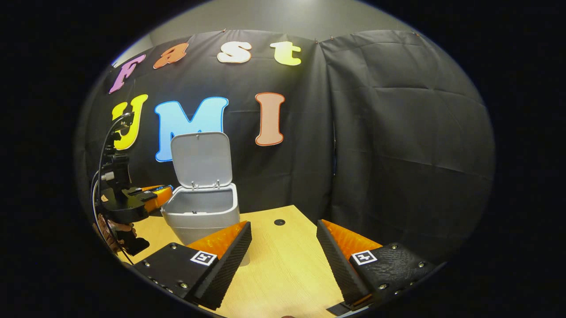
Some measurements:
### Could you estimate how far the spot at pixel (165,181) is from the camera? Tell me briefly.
Maybe 473 mm.

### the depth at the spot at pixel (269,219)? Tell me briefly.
Somewhere near 664 mm.

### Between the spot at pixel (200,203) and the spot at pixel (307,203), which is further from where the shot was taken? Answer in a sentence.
That's the spot at pixel (307,203).

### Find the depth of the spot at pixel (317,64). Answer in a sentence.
Its depth is about 625 mm.

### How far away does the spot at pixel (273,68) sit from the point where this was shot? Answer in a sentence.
The spot at pixel (273,68) sits about 585 mm away.

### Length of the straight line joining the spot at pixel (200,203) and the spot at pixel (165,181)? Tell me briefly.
~271 mm

